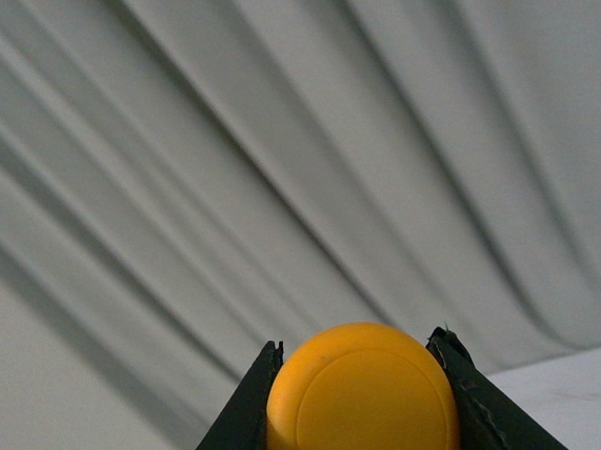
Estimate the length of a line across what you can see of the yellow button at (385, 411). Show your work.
Physical size ≈ 3.5 cm
Edge pixels: (267, 411), (456, 411)
Apparent size = 456 - 267 = 189 px
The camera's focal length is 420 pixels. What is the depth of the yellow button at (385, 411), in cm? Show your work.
Depth = focal length * physical size / apparent size = 420 * 3.5 / 189 = 7.8 cm
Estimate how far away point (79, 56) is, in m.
0.48
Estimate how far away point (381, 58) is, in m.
0.38
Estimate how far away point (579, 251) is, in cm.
42.4
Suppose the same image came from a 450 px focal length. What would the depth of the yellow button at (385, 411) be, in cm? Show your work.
Depth = focal length * physical size / apparent size = 450 * 3.5 / 189 = 8.3 cm
